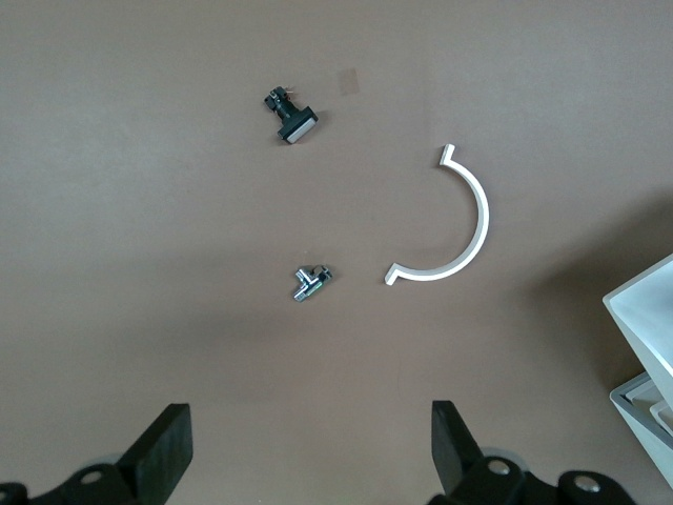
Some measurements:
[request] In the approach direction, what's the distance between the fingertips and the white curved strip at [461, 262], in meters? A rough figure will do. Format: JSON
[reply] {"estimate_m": 0.37}
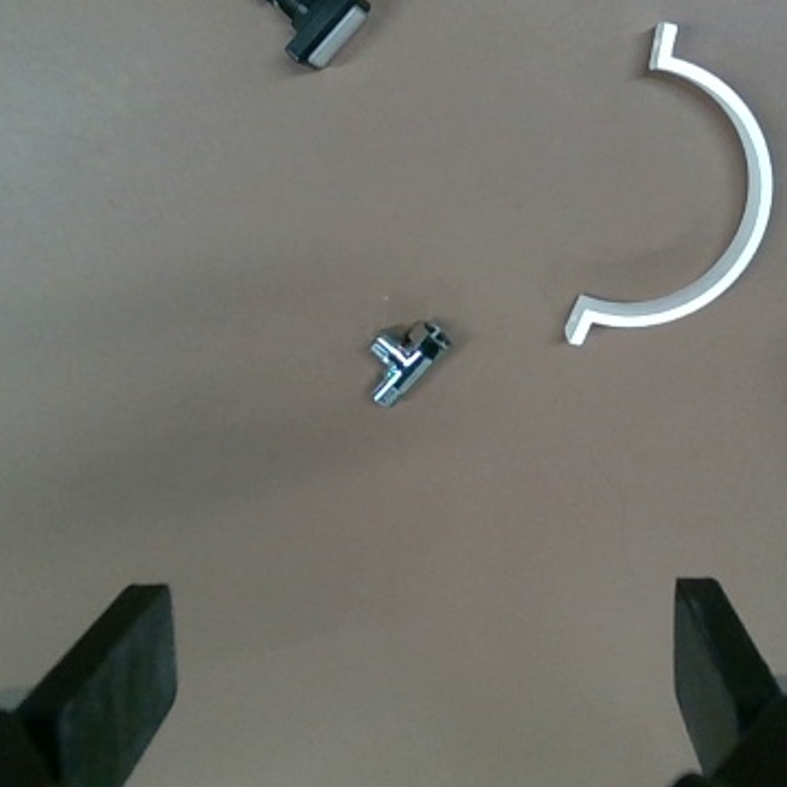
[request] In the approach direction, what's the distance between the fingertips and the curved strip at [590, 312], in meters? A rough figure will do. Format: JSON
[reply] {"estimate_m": 0.35}
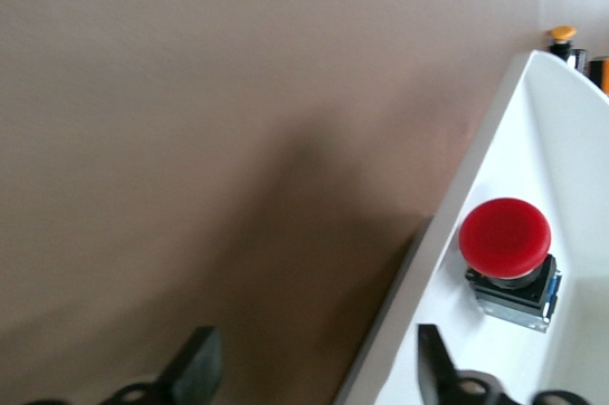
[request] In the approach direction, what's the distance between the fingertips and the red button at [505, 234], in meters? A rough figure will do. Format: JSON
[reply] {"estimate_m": 0.03}
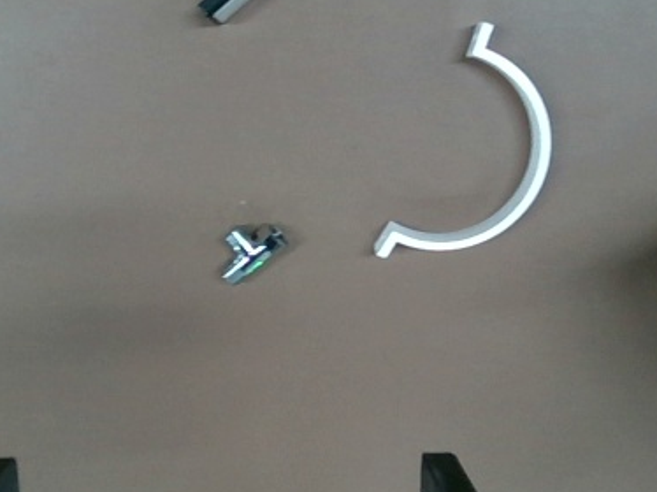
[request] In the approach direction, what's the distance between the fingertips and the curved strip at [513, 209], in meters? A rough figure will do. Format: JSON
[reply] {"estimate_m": 0.37}
